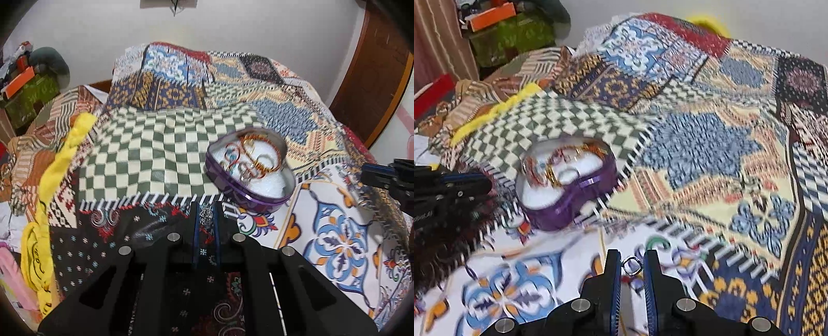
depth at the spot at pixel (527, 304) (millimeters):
127
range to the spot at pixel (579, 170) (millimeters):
231
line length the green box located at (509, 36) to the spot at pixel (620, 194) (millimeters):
1471
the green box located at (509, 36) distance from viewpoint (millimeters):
1224
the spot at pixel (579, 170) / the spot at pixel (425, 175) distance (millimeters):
162
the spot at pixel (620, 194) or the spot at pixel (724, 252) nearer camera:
spot at pixel (724, 252)
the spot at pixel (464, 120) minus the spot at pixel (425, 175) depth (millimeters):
498
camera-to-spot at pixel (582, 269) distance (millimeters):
146
